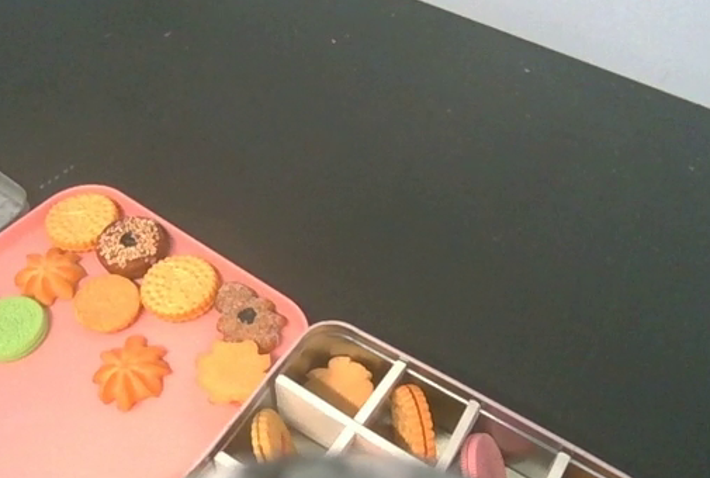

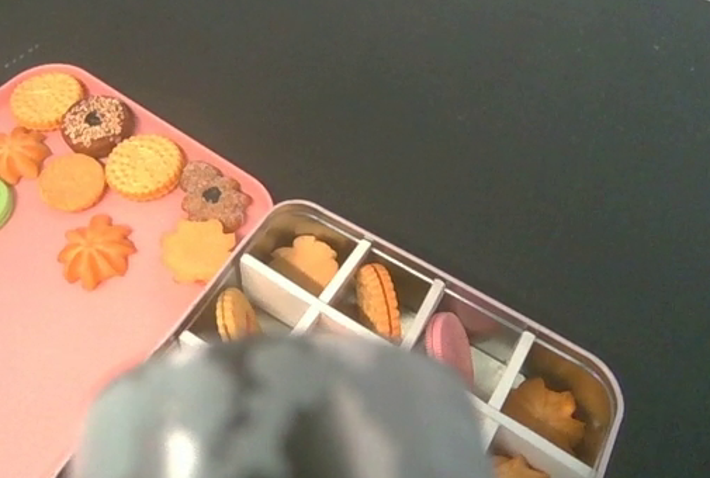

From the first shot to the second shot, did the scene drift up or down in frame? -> Up
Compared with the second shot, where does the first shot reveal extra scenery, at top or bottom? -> Top
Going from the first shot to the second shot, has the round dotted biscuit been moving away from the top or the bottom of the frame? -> The bottom
